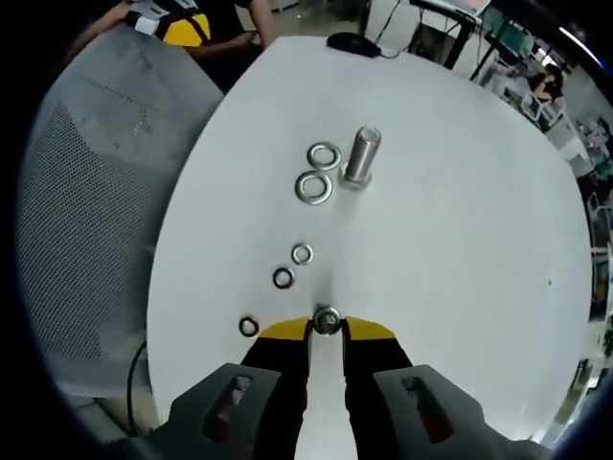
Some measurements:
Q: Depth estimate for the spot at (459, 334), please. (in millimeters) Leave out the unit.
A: 155
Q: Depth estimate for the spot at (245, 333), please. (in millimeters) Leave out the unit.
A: 154
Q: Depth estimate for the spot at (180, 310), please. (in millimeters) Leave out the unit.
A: 155
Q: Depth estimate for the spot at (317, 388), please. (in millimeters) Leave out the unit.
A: 142
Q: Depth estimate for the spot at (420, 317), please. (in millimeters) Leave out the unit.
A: 162
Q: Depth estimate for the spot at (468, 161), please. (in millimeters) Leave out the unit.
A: 216
